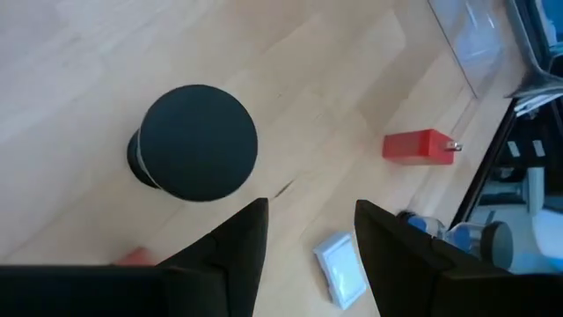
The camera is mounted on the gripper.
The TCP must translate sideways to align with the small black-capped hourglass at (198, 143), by 4.3 centimeters to the left.
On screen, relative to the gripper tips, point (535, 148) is higher.
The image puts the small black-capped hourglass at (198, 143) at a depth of 11.0 centimeters.
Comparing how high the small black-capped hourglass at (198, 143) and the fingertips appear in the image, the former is higher.
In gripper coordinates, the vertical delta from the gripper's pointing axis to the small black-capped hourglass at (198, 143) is 2.4 centimeters up.
